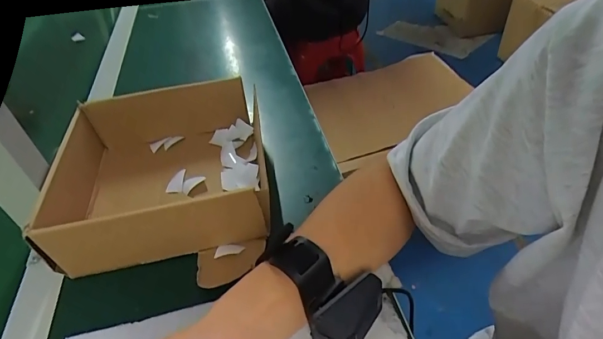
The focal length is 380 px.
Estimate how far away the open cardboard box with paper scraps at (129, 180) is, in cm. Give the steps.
Edges: (24, 228), (268, 227)
Physical size ≈ 26.9 cm
Size in pixels = √((268 - 24)² + (228 - 227)²) = 244 px
Depth = focal length × physical size / size in pixels = 380 × 26.9 / 244 = 41.9 cm
